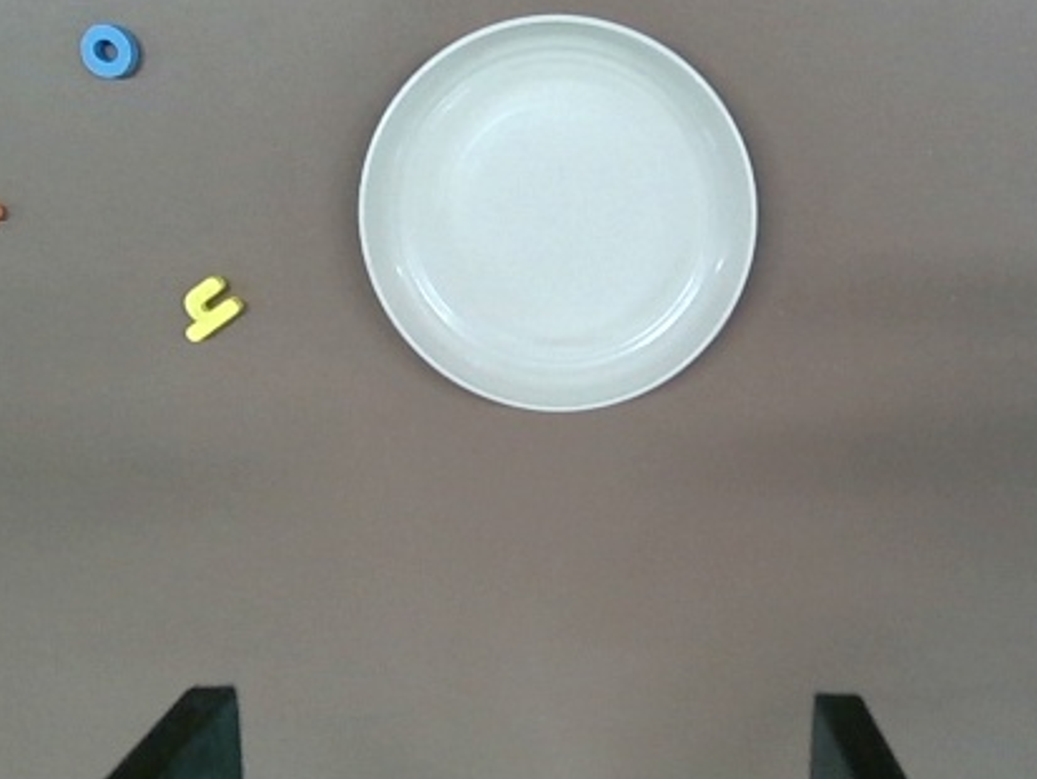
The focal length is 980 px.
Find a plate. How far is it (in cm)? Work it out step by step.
Position in the image: (556, 192)
Edges: (360, 213), (754, 213)
Apparent span = 754 - 360 = 394 px
Real span ≈ 19.7 cm
Depth = focal length * real span / apparent span = 980 * 19.7 / 394 = 49.0 cm
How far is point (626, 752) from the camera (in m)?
0.606
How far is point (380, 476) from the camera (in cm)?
55.0
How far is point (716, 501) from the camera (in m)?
0.556
